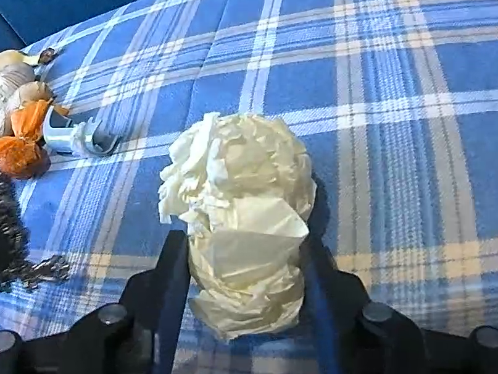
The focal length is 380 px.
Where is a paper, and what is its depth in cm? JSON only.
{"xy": [239, 177], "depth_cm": 10.7}
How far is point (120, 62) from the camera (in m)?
0.264
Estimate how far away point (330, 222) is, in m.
0.136
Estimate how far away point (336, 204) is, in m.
0.140
